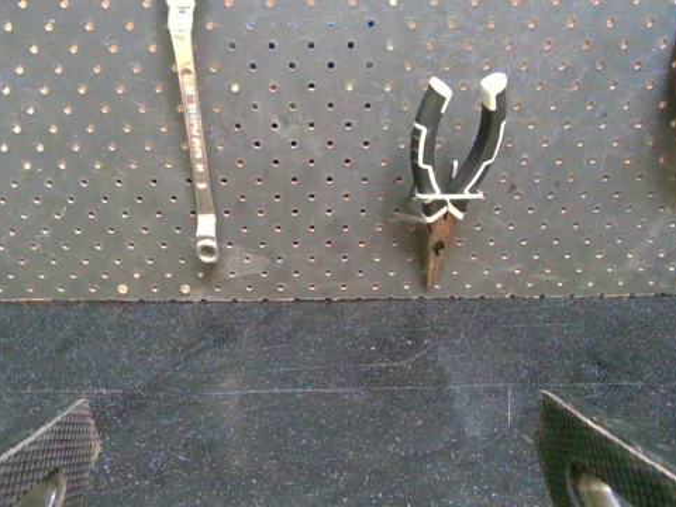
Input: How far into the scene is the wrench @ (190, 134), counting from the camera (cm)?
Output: 30.5 cm
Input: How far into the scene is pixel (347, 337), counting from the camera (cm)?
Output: 34.5 cm
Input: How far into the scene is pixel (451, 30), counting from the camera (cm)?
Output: 30.1 cm
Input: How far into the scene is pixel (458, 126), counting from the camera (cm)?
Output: 32.7 cm
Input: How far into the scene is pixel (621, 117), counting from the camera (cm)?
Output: 33.4 cm
